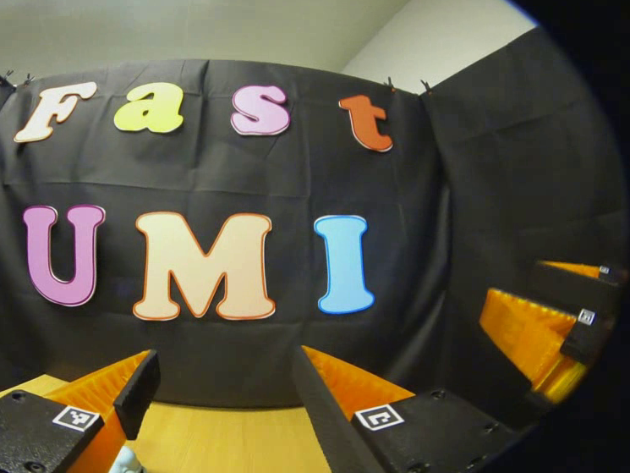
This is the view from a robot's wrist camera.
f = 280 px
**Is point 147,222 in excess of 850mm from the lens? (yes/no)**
No.

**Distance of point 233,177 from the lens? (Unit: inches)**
Depth: 25.6in.

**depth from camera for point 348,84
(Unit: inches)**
I'd say 34.7in.

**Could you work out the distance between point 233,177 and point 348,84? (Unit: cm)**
Roughly 64.2cm.

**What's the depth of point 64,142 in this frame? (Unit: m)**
Looks like 0.484m.

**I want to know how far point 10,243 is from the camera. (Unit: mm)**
It's 381mm away.

